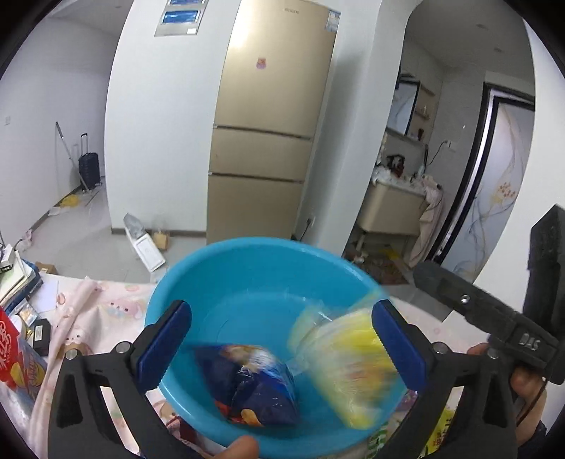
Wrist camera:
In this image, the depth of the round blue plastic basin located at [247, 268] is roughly 15.0 inches.
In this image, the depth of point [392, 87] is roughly 39.3 inches.
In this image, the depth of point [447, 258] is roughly 67.3 inches.
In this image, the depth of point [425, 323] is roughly 15.6 inches.
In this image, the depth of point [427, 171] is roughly 69.9 inches.
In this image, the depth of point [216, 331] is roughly 12.2 inches.
